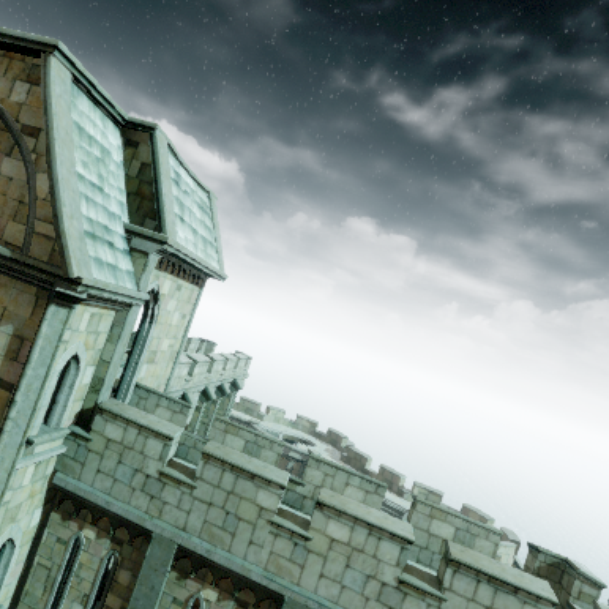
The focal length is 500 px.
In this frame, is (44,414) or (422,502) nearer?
(44,414)

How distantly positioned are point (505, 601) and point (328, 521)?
3.62m

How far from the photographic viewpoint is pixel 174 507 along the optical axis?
11.6m

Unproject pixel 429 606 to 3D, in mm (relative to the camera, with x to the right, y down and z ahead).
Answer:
(2415, 6095, 11111)

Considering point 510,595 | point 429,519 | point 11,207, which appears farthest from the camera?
point 429,519

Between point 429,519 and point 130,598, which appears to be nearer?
point 130,598

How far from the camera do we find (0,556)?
11.1m

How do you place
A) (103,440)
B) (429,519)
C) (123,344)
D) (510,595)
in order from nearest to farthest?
1. (510,595)
2. (103,440)
3. (123,344)
4. (429,519)

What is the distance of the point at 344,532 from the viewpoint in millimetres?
11324

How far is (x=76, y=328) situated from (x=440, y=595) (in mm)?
9428

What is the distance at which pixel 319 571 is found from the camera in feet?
37.0

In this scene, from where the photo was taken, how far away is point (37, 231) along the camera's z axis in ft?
31.6

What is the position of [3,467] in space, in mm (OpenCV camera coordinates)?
(-6105, 3306, 9572)

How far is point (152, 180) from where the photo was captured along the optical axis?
12.8 metres

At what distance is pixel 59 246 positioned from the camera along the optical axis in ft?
30.2

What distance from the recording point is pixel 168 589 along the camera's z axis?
11.6 meters

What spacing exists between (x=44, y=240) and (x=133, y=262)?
9.97ft

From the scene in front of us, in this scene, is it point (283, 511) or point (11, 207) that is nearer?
point (11, 207)

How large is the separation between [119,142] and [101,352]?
18.5 ft

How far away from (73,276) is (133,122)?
5802mm

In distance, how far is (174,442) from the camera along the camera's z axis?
39.0 ft

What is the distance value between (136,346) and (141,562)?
5.91 metres

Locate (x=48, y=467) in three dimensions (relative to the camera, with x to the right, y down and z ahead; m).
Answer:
(-6.21, 3.93, 11.56)
